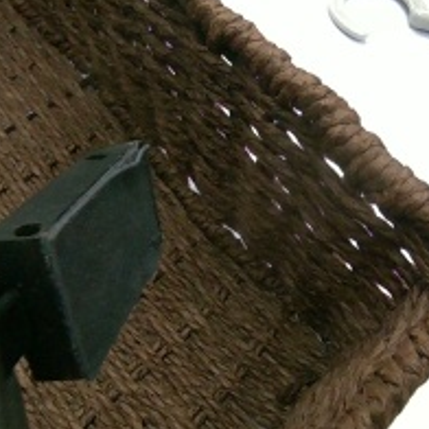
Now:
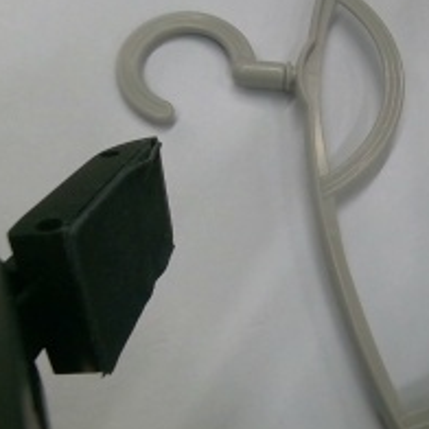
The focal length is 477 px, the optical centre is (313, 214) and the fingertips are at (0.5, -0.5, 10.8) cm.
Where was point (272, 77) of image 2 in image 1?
out of view
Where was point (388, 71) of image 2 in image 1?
out of view
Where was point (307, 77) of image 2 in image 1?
out of view
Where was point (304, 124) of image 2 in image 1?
out of view
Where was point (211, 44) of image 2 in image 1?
out of view
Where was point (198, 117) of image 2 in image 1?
[384, 40]
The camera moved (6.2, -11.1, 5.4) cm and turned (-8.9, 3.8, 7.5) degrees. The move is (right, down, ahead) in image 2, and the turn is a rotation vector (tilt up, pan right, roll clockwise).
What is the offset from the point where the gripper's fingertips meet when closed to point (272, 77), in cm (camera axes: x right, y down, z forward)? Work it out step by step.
Match in image 1: out of view, so can't triangulate
Estimated depth ≈ 22.8 cm
Right of the camera = (x - centre x) · depth / focal length = (272 - 313) · 22.8 / 477 = -2.0 cm
Down from the camera = (y - centre y) · depth / focal length = (77 - 214) · 22.8 / 477 = -6.5 cm
From the fingertips = (right, down, depth) - fingertips = (-2.0, -6.5, 22.8) - (0.5, -0.5, 10.8) = (-2.5, -6.0, 12.0) cm
Is that point where the fingertips would close? no
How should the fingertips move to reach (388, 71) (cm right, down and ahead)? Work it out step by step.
Match in image 1: out of view, so can't triangulate
Estimated depth ≈ 24.9 cm
Right of the camera = (x - centre x) · depth / focal length = (388 - 313) · 24.9 / 477 = 3.9 cm
Down from the camera = (y - centre y) · depth / focal length = (71 - 214) · 24.9 / 477 = -7.5 cm
From the fingertips = (right, down, depth) - fingertips = (3.9, -7.5, 24.9) - (0.5, -0.5, 10.8) = (3.4, -7.0, 14.1) cm
Is that point where the fingertips would close? no
